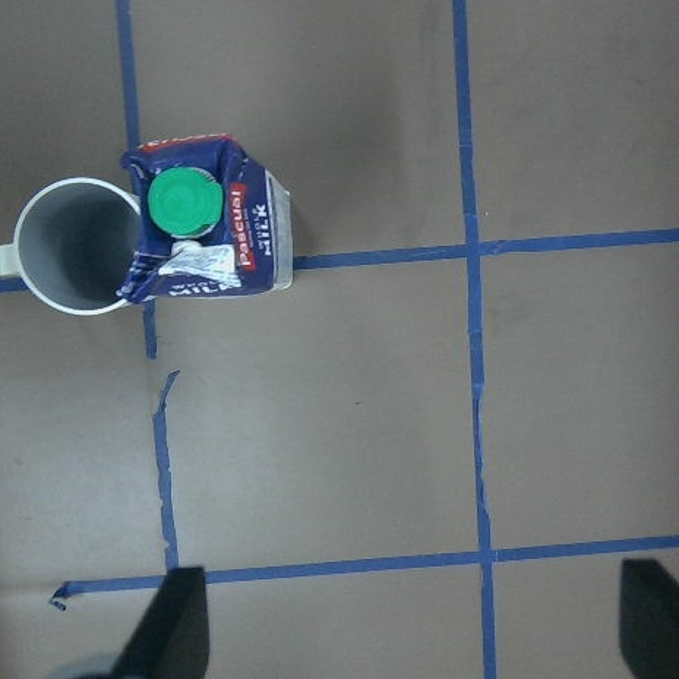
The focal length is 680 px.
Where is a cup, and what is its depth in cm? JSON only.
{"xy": [70, 248], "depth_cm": 47.6}
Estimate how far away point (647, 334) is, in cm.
51.8
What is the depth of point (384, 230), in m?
0.508
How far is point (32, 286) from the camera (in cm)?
41.4
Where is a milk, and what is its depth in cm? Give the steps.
Position in the image: (202, 223)
Edge pixels: (198, 138), (207, 298)
Span in pixels = sqrt((207 - 198)**2 + (298 - 138)**2) = 160 px
Actual span ~ 7.6 cm
Distance from the camera = focal length * actual span / span in pixels = 680 * 7.6 / 160 = 32.3 cm
